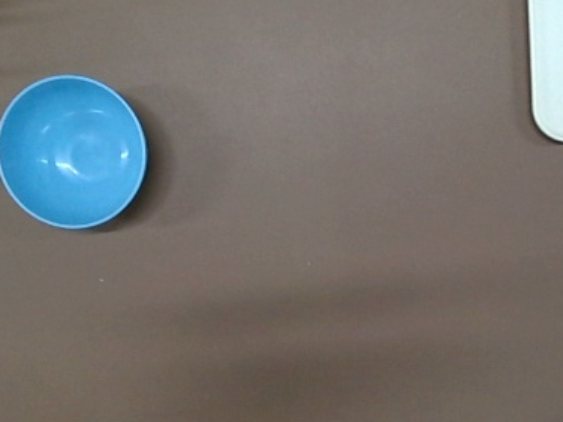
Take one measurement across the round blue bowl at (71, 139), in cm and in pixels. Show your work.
Actual span ≈ 13.5 cm
Edge pixels: (71, 75), (71, 228)
Span in pixels = 228 − 75 = 153 px
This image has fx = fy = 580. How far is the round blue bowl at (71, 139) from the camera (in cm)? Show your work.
Distance from the camera = focal length × actual span ÷ span in pixels = 580 × 13.5 ÷ 153 = 51.2 cm
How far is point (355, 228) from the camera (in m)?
0.56
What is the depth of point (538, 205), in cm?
55.4
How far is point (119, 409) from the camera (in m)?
0.59
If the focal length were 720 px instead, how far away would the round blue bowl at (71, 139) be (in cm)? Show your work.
Distance from the camera = focal length × actual span ÷ span in pixels = 720 × 13.5 ÷ 153 = 63.5 cm
